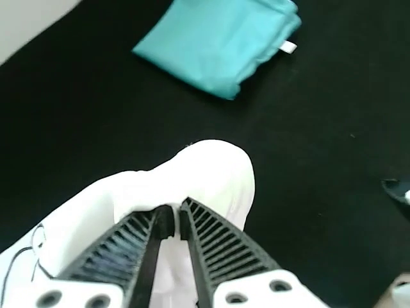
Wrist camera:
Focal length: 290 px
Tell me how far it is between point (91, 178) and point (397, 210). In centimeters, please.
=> The estimated distance from point (397, 210) to point (91, 178) is 32.8 cm.
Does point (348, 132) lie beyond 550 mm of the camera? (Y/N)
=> N.
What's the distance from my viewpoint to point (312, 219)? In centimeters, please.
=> Measured from the camera, point (312, 219) is 29.5 cm away.
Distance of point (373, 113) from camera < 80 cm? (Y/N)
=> Y.
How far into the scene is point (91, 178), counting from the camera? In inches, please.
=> The range from the camera to point (91, 178) is 13.4 in.
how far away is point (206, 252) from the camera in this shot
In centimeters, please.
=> The z-distance from the camera to point (206, 252) is 9.1 cm.
